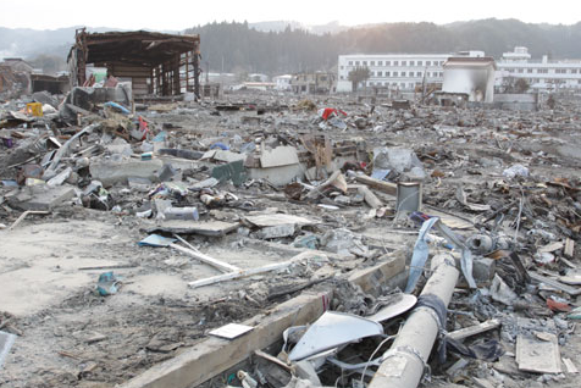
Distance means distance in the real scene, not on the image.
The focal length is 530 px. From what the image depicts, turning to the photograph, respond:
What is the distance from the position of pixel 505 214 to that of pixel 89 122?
9284mm

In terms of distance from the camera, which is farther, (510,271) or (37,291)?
(510,271)

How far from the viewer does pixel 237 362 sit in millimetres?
3516

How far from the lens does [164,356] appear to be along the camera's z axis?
339 centimetres

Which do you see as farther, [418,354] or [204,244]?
[204,244]

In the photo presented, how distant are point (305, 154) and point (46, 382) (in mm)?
7828

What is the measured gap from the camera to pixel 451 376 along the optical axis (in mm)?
4172

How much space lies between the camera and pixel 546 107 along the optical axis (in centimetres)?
4054

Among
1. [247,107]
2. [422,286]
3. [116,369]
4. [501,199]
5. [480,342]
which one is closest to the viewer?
[116,369]

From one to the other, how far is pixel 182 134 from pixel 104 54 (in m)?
14.0

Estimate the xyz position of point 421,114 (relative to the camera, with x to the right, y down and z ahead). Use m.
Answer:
(6.72, -4.09, 26.82)

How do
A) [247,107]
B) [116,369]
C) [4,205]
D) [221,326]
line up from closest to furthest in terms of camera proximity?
[116,369], [221,326], [4,205], [247,107]

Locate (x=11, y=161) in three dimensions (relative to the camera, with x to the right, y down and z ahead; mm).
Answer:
(-4915, -570, 9336)

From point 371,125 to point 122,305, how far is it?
17.9m

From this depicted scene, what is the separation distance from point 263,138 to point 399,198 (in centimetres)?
553

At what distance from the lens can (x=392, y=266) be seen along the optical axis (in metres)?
5.45

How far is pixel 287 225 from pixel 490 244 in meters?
2.51

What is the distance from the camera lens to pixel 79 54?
2135 cm

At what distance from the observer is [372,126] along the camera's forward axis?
20.9 m

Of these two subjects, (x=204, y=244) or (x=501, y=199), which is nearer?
(x=204, y=244)

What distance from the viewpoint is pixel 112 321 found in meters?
3.94

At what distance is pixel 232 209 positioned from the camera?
7.57 metres

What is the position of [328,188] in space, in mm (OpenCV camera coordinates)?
(696, -99, 9491)
